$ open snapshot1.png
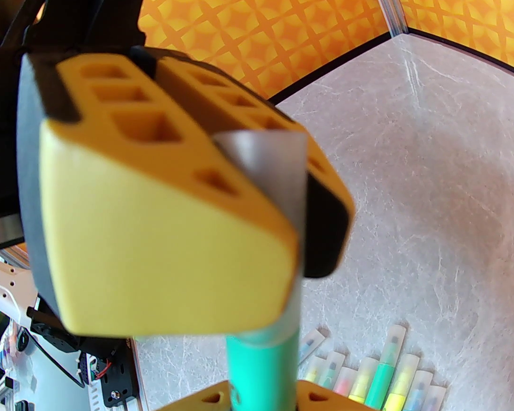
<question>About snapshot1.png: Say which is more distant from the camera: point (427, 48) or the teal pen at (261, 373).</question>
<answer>Point (427, 48)</answer>
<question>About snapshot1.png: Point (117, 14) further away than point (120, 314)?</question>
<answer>Yes</answer>
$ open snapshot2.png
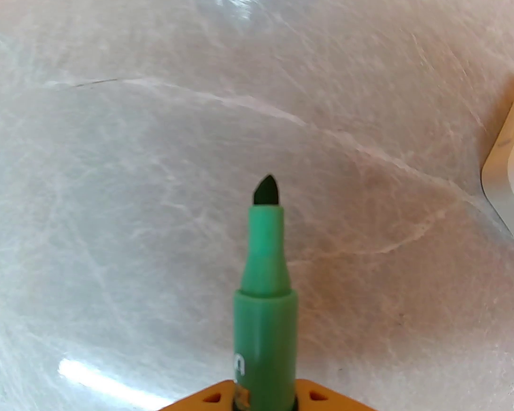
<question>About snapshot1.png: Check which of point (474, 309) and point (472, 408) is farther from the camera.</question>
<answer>Point (474, 309)</answer>
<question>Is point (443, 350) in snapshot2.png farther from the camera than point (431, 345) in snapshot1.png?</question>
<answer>No</answer>
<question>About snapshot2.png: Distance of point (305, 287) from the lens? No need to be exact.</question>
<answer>13 cm</answer>
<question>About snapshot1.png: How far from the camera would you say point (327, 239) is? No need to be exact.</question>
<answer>6 cm</answer>
